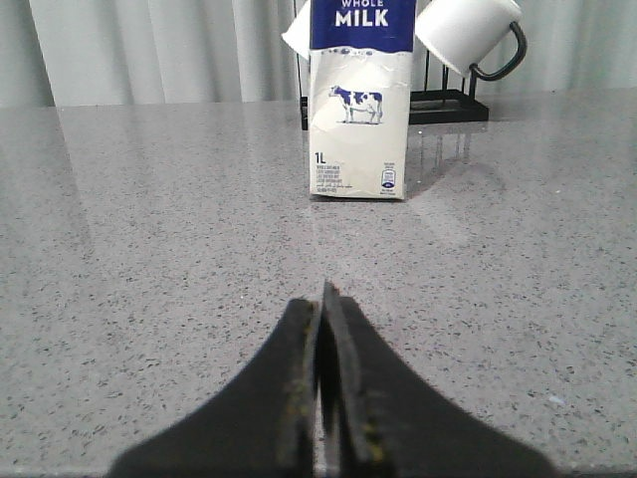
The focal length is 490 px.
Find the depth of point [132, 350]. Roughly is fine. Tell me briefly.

23 centimetres, roughly.

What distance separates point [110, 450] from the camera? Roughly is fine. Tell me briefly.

Around 18 centimetres.

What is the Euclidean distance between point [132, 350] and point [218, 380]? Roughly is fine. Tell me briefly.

Just about 5 centimetres.

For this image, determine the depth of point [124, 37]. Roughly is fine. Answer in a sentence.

It's about 72 centimetres away.

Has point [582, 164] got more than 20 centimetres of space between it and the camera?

Yes.

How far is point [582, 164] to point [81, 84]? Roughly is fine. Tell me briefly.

Straight line: 69 centimetres.

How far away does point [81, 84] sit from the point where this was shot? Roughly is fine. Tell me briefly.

Roughly 74 centimetres.

